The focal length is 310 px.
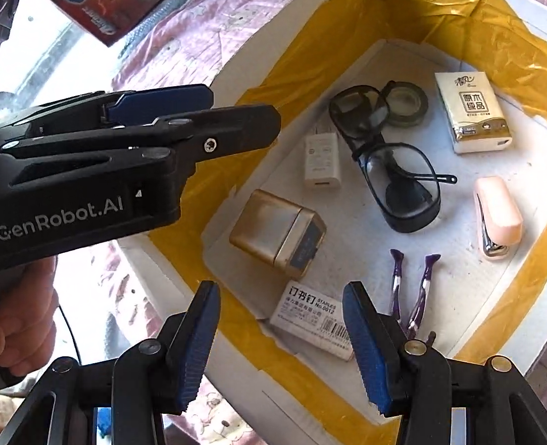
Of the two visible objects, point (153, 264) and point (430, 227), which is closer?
point (153, 264)

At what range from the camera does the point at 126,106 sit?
13.9 centimetres

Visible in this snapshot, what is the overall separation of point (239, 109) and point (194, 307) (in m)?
0.074

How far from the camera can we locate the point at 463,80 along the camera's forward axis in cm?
21.2

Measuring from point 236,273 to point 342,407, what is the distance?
0.143 m

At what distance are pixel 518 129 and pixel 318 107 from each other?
19.7 centimetres

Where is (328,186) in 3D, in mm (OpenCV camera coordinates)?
(47, -31, 259)

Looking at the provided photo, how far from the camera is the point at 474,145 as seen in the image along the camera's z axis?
20.8cm

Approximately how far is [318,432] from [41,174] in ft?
0.512

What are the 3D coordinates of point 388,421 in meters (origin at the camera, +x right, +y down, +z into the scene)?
(0.087, 0.153, 0.185)

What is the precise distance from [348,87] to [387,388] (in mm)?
277

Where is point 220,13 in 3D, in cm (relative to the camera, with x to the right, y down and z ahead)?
(-8.8, -33.7, 40.6)

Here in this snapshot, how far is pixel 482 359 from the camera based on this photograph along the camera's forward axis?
12.2 centimetres

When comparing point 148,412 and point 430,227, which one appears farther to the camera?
point 430,227

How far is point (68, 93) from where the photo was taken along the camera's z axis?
1.733 feet

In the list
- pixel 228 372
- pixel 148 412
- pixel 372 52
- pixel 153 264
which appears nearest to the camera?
pixel 148 412

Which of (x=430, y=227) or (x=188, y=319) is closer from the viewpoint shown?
(x=188, y=319)

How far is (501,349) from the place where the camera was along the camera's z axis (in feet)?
0.360

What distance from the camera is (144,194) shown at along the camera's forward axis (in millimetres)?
70

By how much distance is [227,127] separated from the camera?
0.349 ft

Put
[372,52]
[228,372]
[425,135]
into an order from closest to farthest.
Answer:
[228,372]
[425,135]
[372,52]

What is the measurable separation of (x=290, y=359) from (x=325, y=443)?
0.281 feet

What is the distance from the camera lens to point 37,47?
77.5 centimetres
